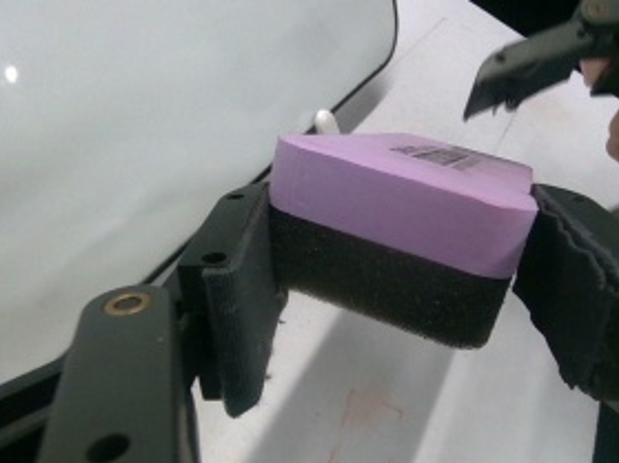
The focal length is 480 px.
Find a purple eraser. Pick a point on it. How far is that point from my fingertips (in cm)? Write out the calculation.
Where the fingertips would meet: at (391, 245), depth ~ 10.8 cm
Purple eraser: at (431, 198), depth ~ 9.3 cm
Forward = object depth - fingertip depth = 9.3 - 10.8 = -1.5 cm
Right of the fingertips ~ 0.7 cm
Down from the fingertips ~ -0.8 cm
Distance = sqrt(forward**2 + right**2 + down**2) = sqrt((-1.5)**2 + 0.7**2 + (-0.8)**2) = 1.8 cm
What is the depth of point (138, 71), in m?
0.150
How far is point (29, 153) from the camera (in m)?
0.126
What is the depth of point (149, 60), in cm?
15.3
